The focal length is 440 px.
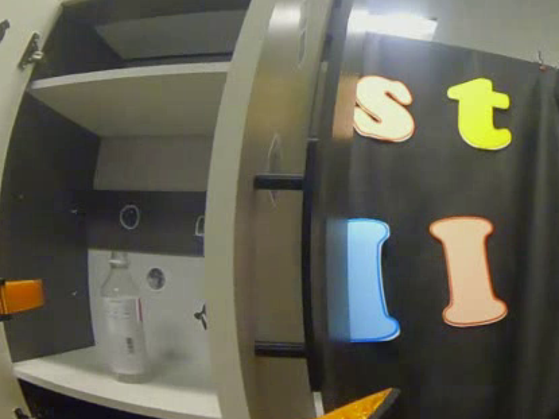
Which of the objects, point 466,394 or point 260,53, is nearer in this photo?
point 260,53

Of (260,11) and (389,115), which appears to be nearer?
(260,11)

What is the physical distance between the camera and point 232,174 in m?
0.221

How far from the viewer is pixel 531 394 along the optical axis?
832mm

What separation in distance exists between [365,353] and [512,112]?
86.9cm

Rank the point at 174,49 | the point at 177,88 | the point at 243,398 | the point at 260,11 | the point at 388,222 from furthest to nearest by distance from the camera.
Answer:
the point at 388,222 → the point at 174,49 → the point at 177,88 → the point at 260,11 → the point at 243,398

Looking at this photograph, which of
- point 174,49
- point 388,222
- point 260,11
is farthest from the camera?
point 388,222

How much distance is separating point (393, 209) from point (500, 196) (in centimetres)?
29.8

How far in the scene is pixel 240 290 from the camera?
0.221 meters

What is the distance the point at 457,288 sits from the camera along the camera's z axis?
925 millimetres

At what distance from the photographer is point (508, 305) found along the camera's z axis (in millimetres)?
909

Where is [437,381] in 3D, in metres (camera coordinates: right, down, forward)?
(0.327, 0.458, 0.875)

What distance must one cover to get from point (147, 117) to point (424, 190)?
0.675 m

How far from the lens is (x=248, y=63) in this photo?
232 millimetres

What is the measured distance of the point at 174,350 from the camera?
0.804 meters

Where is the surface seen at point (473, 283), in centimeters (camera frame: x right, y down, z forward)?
(45.2, 20.5, 92.6)

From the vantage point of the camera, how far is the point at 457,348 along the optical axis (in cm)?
88.8

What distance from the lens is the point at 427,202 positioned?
3.264ft

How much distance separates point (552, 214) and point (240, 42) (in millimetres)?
1042

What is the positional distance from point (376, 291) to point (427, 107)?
592mm

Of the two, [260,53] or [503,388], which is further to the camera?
[503,388]

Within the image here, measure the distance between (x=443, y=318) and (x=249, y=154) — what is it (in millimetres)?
835

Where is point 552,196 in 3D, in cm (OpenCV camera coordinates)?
(72.4, -4.4, 97.1)
